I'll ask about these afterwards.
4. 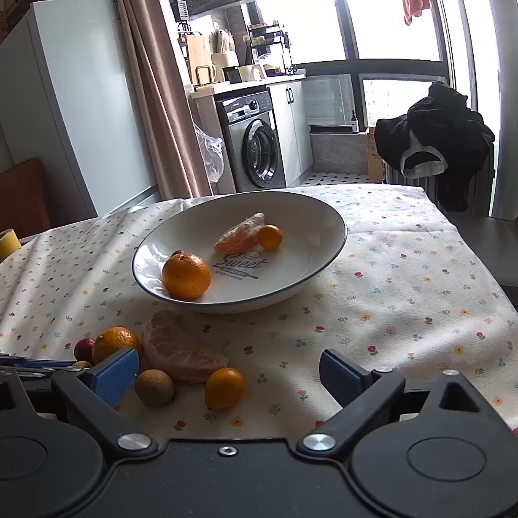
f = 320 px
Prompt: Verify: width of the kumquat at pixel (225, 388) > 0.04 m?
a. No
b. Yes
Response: a

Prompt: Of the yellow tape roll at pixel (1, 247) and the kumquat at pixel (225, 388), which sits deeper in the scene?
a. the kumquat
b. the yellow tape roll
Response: b

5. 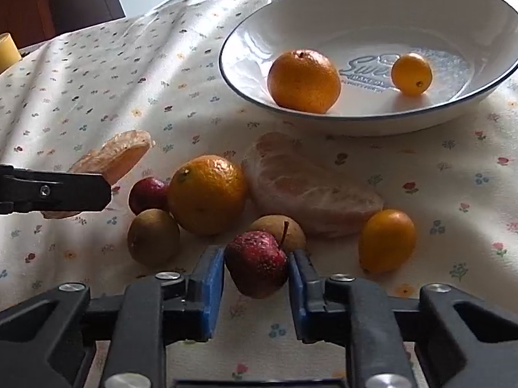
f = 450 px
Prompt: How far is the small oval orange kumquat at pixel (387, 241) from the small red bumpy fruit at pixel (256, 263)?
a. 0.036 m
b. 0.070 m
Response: b

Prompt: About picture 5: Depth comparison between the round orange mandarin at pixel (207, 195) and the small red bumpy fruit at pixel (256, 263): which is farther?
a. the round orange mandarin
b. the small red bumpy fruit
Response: a

